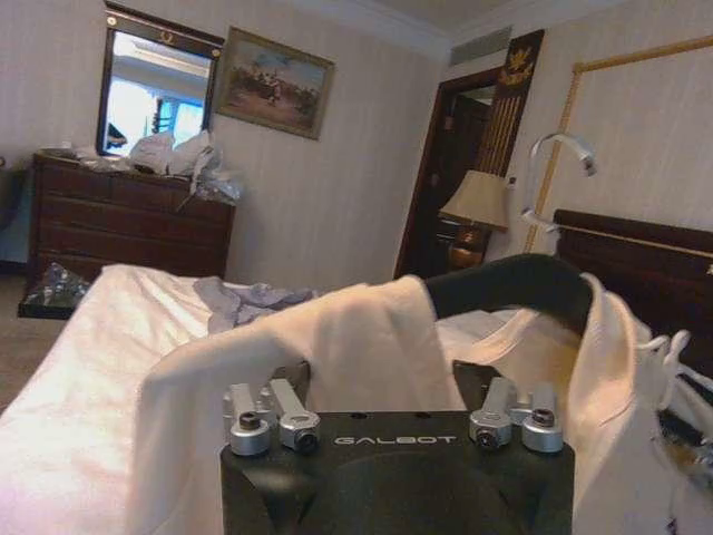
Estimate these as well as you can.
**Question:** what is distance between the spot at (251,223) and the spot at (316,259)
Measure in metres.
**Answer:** 0.64 m

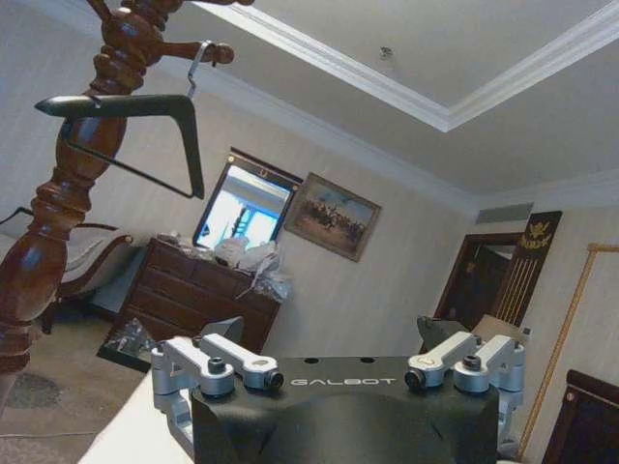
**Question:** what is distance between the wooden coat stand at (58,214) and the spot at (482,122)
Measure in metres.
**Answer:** 2.65 m

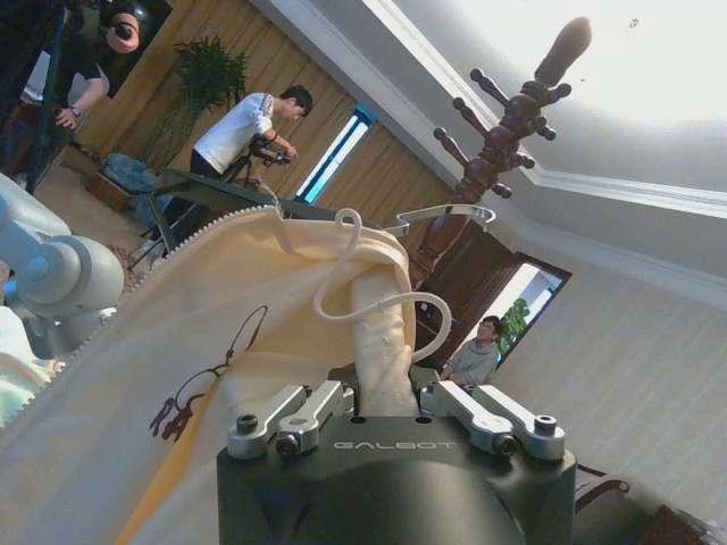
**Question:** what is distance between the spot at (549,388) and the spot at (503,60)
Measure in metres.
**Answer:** 2.86 m

